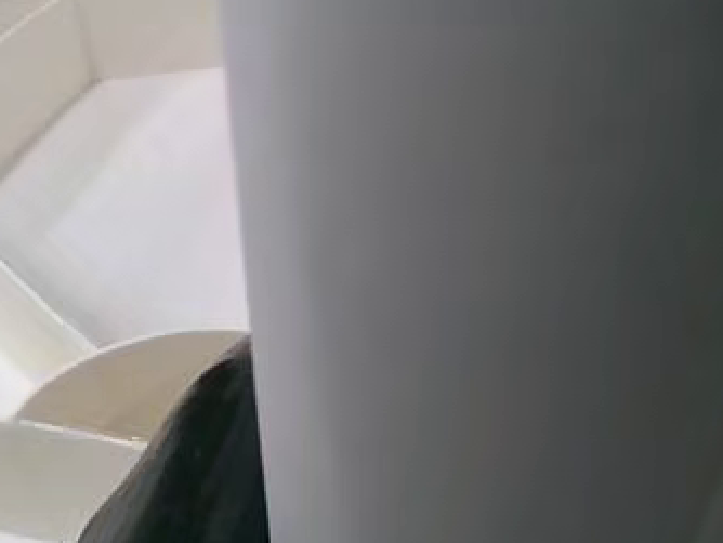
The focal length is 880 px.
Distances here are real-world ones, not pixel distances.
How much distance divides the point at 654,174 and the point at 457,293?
0.012 metres

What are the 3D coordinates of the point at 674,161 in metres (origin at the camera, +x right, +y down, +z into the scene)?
(0.015, -0.005, 0.042)

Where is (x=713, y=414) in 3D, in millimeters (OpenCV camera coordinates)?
(20, 8, 48)

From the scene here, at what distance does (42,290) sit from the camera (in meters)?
0.172

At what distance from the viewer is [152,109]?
236 mm

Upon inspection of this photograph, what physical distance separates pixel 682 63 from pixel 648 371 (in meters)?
0.017

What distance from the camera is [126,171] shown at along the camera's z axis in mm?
212

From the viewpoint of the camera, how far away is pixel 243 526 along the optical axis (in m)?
0.061

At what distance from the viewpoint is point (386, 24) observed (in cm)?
4.4

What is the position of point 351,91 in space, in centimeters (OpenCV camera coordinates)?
(-0.1, -1.0, 4.6)

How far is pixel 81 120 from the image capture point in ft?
0.750

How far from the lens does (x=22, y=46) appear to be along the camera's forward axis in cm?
22.1

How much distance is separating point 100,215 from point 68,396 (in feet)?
0.237

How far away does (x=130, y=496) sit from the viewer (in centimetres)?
6.6

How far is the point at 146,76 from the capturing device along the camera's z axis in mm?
248

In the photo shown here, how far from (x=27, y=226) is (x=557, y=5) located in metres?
0.171
